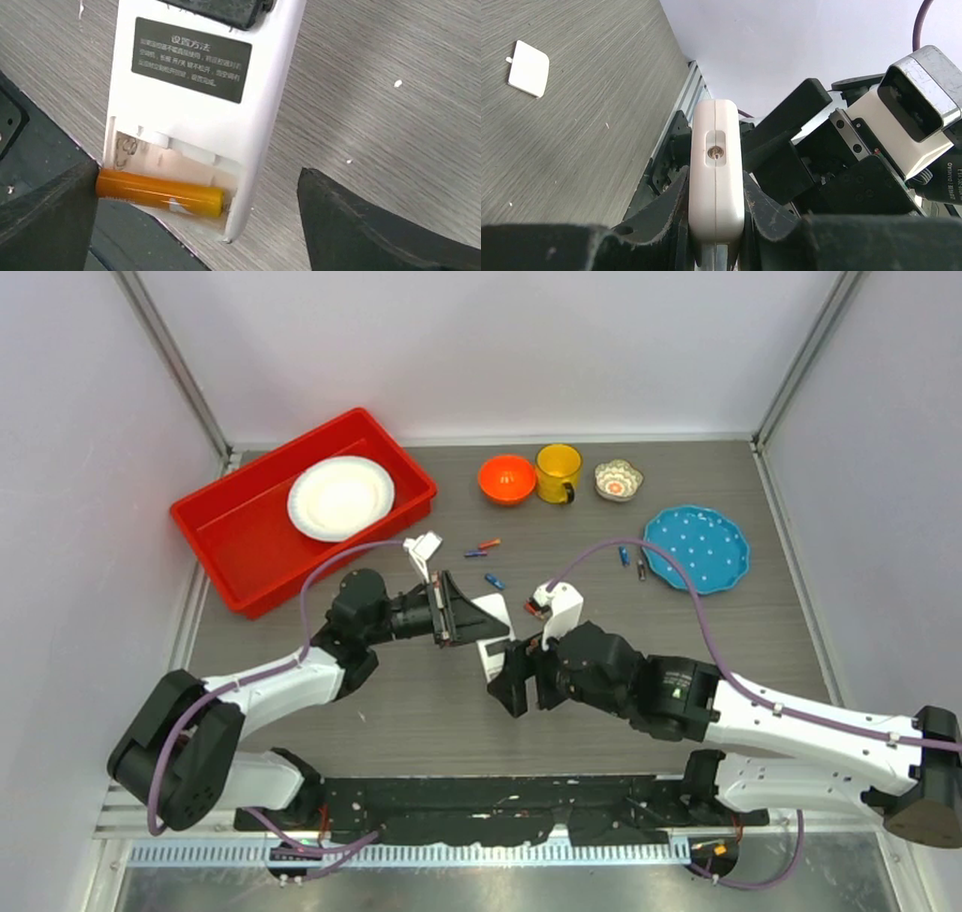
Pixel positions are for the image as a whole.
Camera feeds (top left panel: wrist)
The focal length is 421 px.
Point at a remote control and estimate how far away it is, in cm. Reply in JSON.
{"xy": [215, 49], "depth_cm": 11.4}
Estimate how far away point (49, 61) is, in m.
0.395
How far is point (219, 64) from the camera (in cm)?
11.4
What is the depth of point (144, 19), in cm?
12.0
